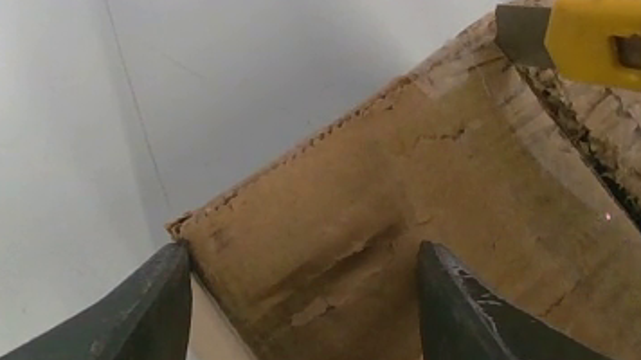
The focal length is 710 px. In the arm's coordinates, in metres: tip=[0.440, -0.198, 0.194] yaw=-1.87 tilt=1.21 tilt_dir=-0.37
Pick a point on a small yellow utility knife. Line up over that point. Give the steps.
Small yellow utility knife: at (605, 40)
Where the gripper would land: (296, 253)
Error right in the picture: about 0.062 m
Error up in the picture: about 0.041 m
Picture right, in the arm's axes = (cos(yaw), sin(yaw)) = (cos(-1.87), sin(-1.87)) = (-0.295, -0.956)
Picture up, in the arm's axes = (-sin(yaw), cos(yaw)) = (0.956, -0.295)
Move = error right * picture right + error up * picture up = 0.062 * (-0.295, -0.956) + 0.041 * (0.956, -0.295) = (0.021, -0.071) m
New position = tip + move = (0.440, -0.198) + (0.021, -0.071) = (0.461, -0.269) m
Distance to move = sqrt(0.021^2 + (-0.071)^2) = 0.074 m
Lined up before the move (within 0.02 m)? 0.074 >= 0.02, so no
